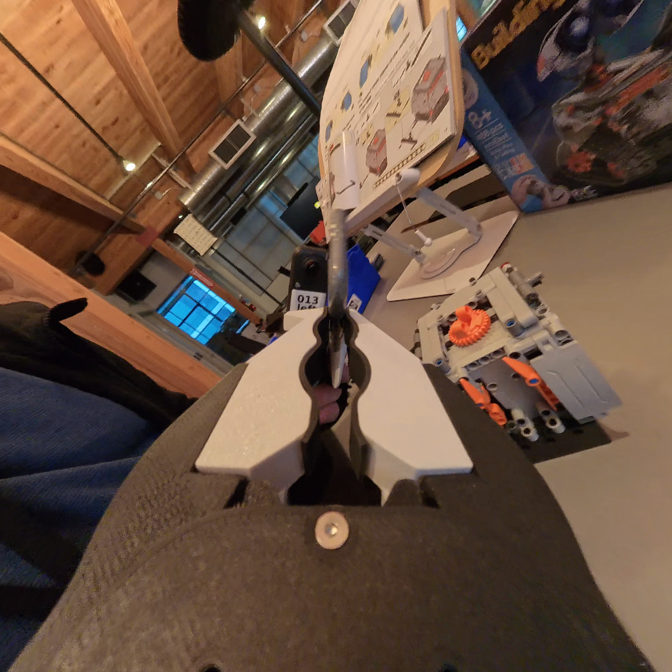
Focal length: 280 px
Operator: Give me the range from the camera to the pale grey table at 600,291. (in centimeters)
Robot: ~25.3 centimeters.
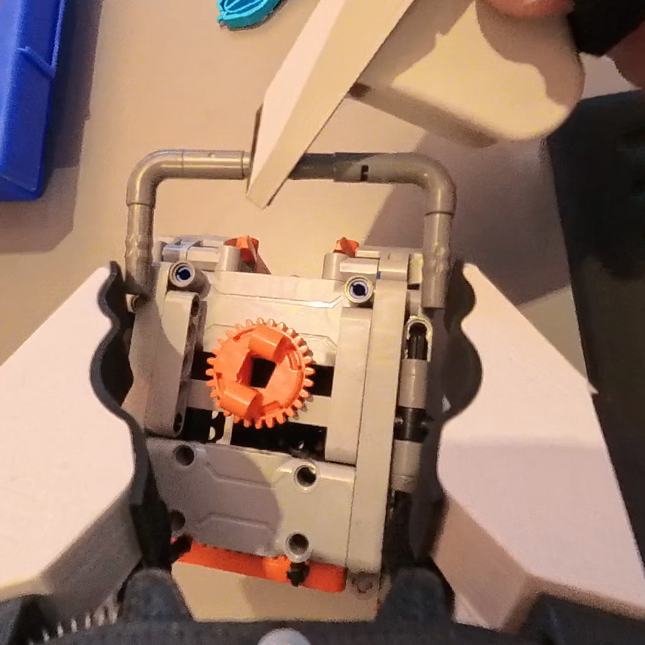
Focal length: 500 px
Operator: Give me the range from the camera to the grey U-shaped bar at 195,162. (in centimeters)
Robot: ~13.3 centimeters.
